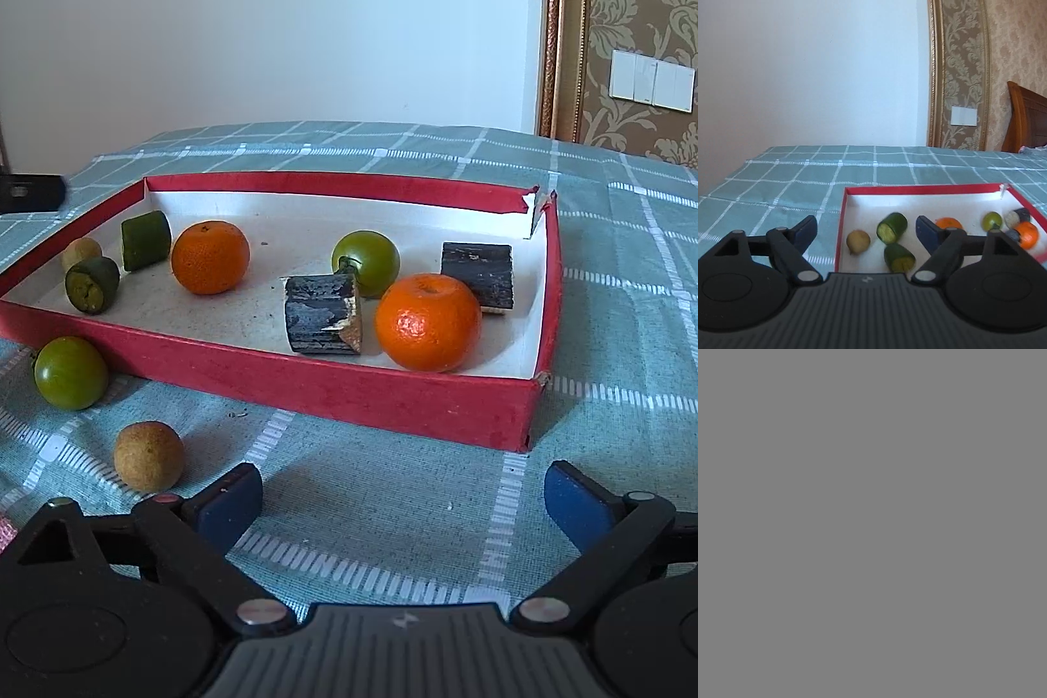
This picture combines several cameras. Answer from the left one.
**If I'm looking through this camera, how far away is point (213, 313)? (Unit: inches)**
Depth: 9.6 inches.

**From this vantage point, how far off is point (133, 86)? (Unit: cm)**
81.9 centimetres.

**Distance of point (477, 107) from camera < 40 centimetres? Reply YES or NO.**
NO

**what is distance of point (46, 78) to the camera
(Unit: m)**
Somewhere near 0.795 metres.

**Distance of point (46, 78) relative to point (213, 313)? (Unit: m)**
Best guess: 1.022 metres.

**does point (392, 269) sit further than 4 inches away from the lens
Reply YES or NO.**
YES

